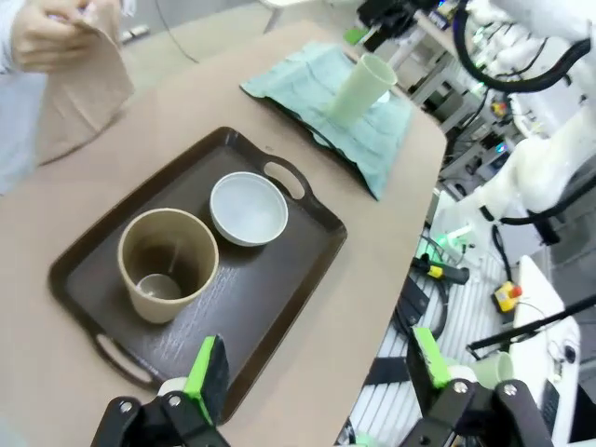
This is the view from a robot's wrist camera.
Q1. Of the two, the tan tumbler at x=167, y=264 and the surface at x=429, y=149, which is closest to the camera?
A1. tan tumbler at x=167, y=264

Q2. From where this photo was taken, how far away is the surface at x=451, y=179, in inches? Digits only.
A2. 106.0

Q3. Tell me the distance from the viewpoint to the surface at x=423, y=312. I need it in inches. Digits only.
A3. 30.8

